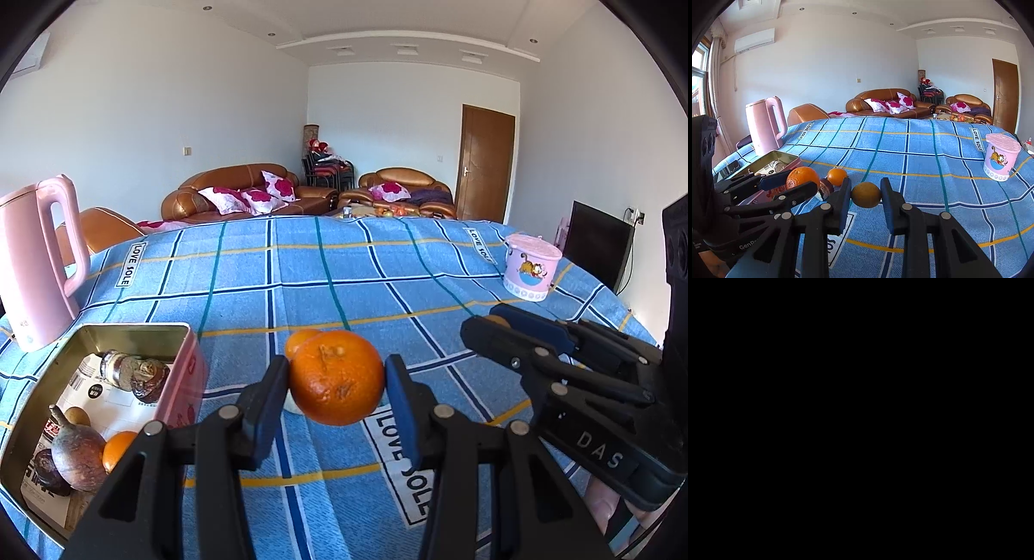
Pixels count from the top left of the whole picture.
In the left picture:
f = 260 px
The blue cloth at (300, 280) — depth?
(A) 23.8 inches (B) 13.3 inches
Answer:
B
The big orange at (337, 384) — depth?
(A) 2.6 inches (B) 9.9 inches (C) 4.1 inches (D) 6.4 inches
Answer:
C
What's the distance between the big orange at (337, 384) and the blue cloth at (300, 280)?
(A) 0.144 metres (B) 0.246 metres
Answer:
B
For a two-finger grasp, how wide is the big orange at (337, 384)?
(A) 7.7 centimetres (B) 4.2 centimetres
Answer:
B
